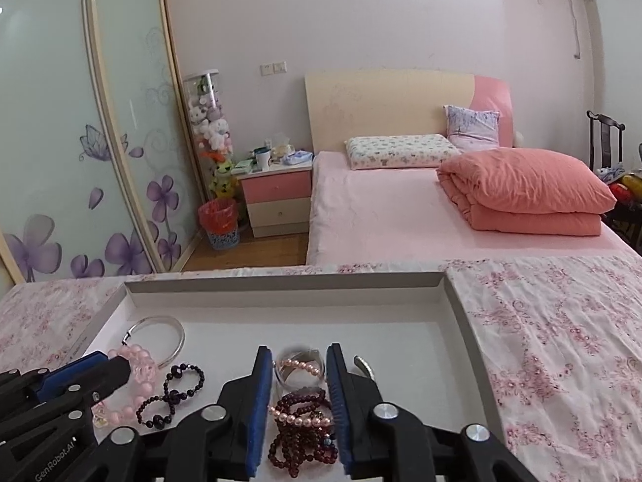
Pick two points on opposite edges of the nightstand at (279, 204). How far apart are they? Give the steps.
True span ≈ 45.9 cm
Opposite edges: (274, 164), (283, 234)
Span in the image = sqrt((283 - 274)^2 + (234 - 164)^2) = 71 px
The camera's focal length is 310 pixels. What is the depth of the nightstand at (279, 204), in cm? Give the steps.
Depth = focal length * true span / span in the image = 310 * 45.9 / 71 = 200.4 cm
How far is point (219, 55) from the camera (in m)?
1.635
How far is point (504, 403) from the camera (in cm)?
16.2
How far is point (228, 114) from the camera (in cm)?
188.7
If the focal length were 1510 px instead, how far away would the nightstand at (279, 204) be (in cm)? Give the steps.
Depth = focal length * true span / span in the image = 1510 * 45.9 / 71 = 976.2 cm
